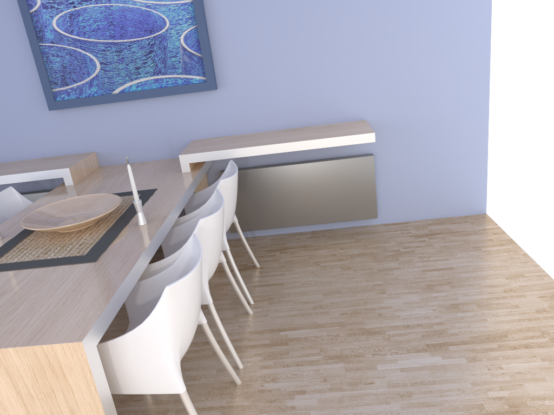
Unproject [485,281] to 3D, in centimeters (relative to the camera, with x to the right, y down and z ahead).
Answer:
(122, 44, 282)

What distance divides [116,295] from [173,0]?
2264 mm

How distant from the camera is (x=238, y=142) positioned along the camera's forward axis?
334cm

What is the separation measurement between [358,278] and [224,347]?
0.99 m

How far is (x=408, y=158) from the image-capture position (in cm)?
361

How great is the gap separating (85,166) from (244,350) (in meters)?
1.90

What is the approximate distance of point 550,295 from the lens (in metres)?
2.61

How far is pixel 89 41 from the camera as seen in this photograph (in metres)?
3.34

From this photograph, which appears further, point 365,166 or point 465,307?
point 365,166

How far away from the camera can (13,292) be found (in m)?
1.85

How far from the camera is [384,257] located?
3266 mm

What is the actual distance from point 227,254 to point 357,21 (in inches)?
72.0

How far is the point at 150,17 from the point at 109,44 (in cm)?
35

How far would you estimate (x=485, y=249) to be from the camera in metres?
3.19

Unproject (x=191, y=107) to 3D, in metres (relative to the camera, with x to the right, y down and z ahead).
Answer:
(-0.63, -0.74, 3.54)

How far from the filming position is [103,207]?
2589 mm

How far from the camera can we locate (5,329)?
5.24ft

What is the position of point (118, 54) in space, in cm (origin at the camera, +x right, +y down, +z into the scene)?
(-111, -107, 336)

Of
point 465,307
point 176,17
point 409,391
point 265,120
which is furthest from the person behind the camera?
point 265,120

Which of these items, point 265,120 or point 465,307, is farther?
point 265,120

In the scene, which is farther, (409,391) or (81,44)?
(81,44)

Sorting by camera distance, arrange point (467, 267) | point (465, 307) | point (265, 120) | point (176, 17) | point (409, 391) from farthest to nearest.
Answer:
point (265, 120)
point (176, 17)
point (467, 267)
point (465, 307)
point (409, 391)

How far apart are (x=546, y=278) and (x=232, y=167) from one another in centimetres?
198
